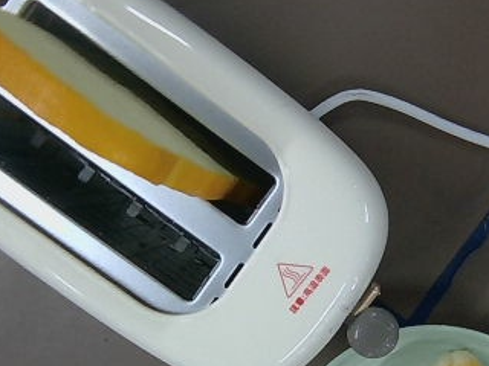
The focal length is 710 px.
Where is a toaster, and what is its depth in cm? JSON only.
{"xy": [228, 288], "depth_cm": 31.2}
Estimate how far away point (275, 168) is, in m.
0.307
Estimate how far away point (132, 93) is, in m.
0.306
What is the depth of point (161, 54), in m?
0.301
